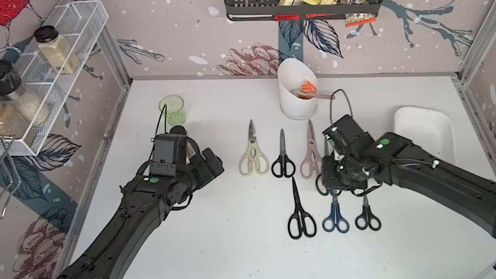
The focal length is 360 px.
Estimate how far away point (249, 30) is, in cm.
115.7
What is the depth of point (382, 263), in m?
0.84
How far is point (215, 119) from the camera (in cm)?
112.4
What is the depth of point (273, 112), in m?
1.14
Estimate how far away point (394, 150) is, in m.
0.61
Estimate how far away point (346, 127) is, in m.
0.68
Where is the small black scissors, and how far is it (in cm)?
(284, 167), 100.2 cm
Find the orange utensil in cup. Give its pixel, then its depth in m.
(308, 90), 1.096 m
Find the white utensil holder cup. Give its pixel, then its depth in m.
(298, 86), 1.129 m
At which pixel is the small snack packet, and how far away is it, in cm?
(352, 19), 91.1 cm
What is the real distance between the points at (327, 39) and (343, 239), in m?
0.64
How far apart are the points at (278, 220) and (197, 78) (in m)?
0.60
